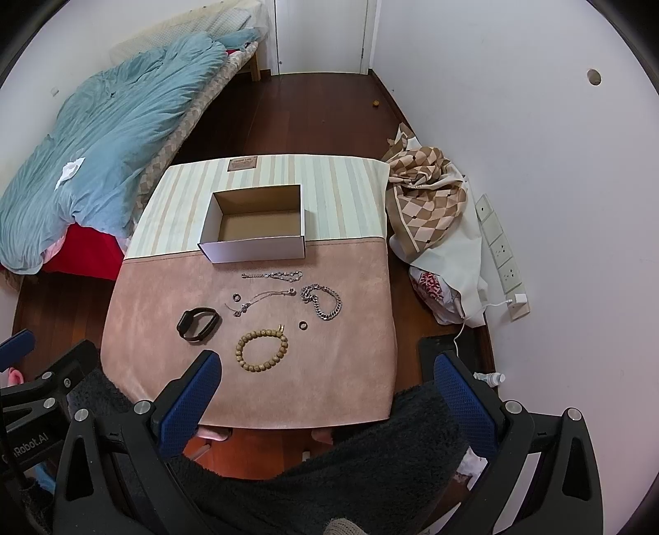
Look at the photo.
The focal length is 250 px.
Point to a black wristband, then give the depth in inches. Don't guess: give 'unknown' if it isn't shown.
(197, 324), 15.2 inches
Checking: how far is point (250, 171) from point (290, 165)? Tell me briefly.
Straight-line distance, point (250, 171) to point (290, 165): 3.8 inches.
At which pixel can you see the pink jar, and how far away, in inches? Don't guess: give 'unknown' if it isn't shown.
unknown
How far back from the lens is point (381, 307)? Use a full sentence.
The range from the camera to point (381, 307) is 16.2 inches.
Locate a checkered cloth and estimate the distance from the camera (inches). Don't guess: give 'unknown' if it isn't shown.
(428, 202), 32.6 inches
